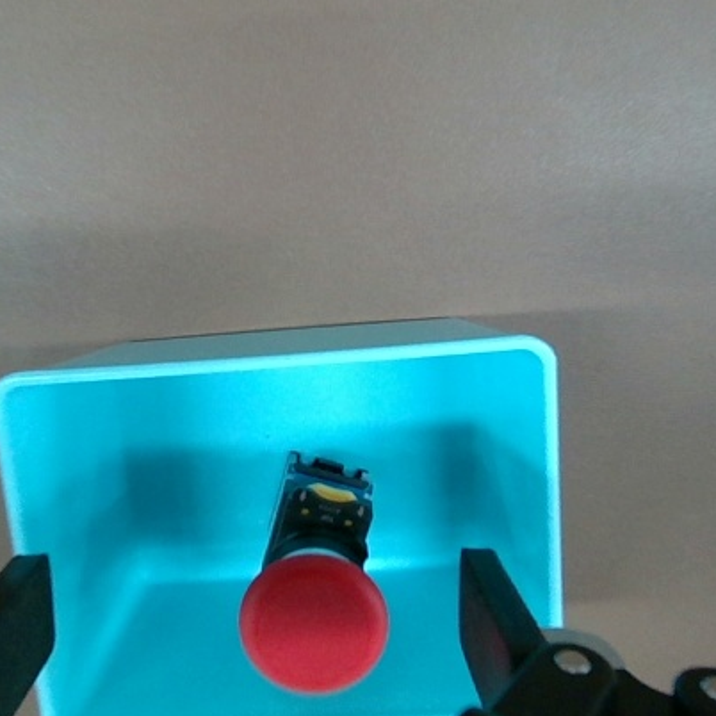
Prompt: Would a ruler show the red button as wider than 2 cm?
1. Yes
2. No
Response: 1. Yes

